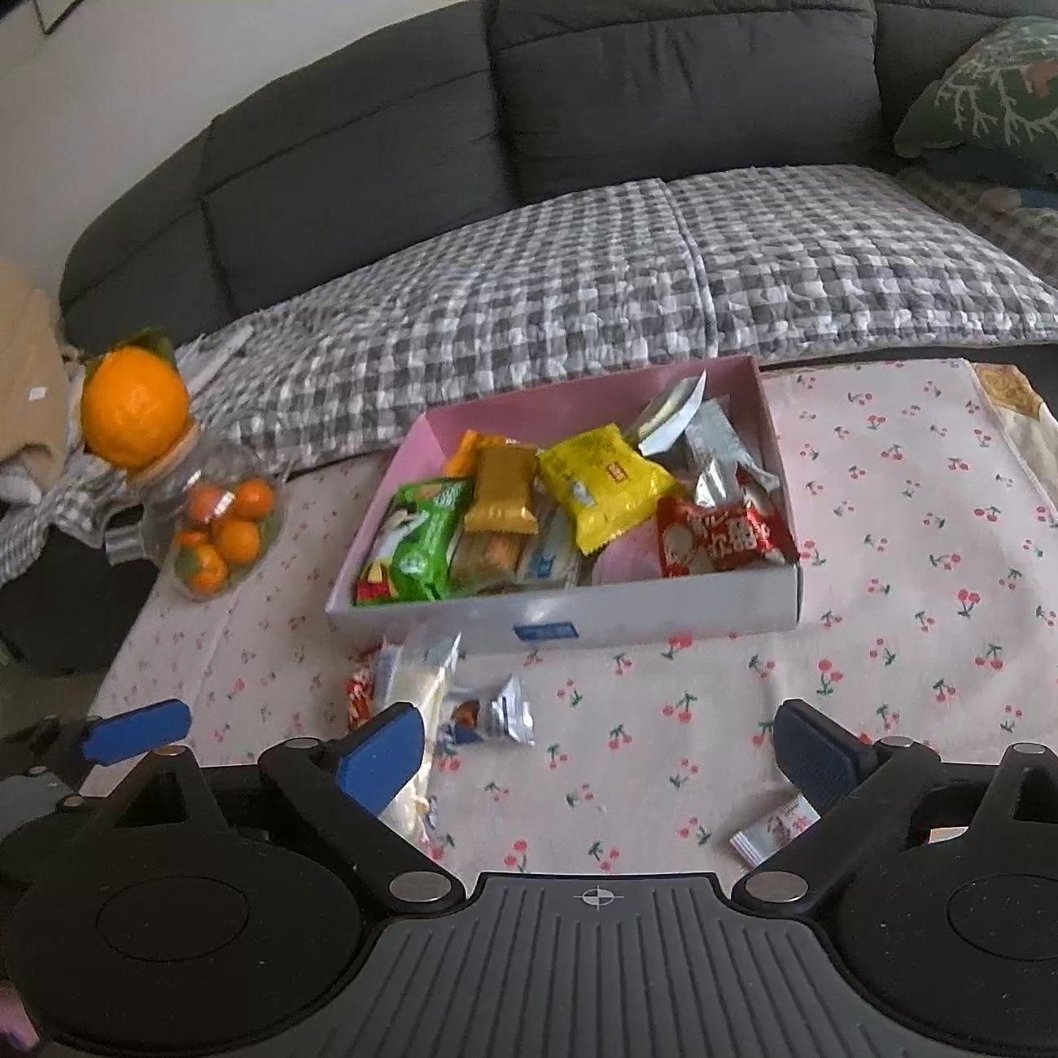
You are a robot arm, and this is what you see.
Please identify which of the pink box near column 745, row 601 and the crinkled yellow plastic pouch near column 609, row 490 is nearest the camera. The pink box.
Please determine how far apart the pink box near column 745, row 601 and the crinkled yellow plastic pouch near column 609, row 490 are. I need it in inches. 3.7 inches.
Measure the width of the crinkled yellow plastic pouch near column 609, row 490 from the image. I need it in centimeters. 5.2 centimeters.
